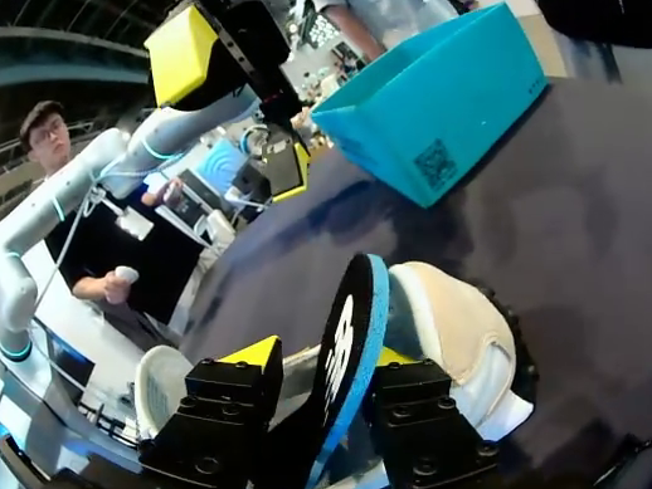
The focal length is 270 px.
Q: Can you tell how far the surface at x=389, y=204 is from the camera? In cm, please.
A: 35.7
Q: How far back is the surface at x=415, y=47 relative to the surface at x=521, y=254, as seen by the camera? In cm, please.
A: 26.6
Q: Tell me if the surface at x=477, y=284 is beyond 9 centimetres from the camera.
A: yep
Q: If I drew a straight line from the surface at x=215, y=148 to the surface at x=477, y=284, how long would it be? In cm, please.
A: 329.9
